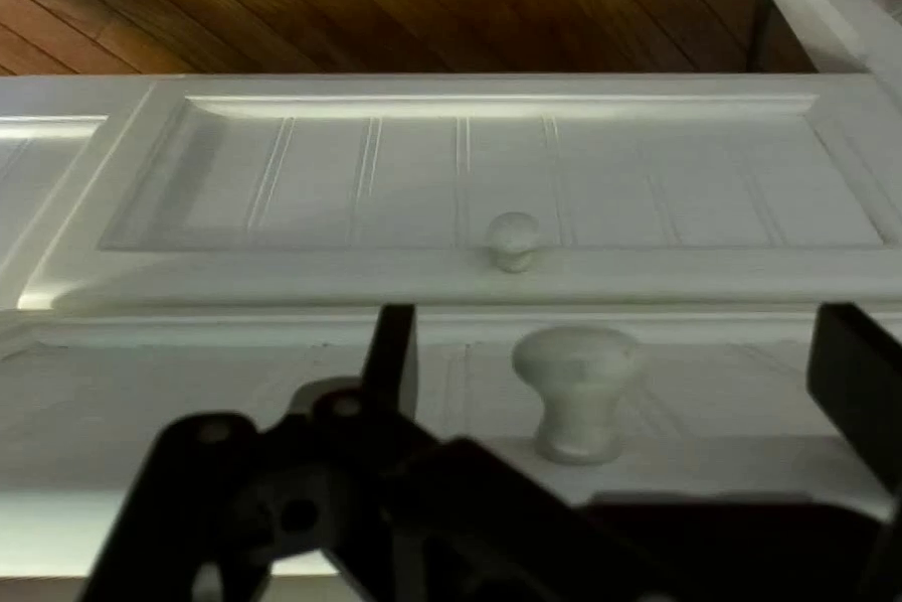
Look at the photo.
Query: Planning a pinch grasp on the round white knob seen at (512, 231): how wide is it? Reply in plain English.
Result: The width across the round white knob seen at (512, 231) works out to 2.5 cm.
